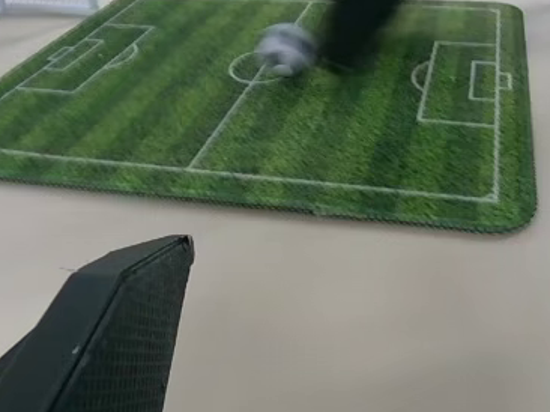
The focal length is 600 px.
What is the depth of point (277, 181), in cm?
19.7
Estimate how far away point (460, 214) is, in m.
0.18
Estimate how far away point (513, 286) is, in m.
0.16
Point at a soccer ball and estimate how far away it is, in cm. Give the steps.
Pixel: (287, 48)
Edge pixels: (267, 30), (305, 68)
Span in pixels = sqrt((305 - 267)^2 + (68 - 30)^2) = 54 px
True span ≈ 2.5 cm
Depth = focal length * true span / span in pixels = 600 * 2.5 / 54 = 27.8 cm
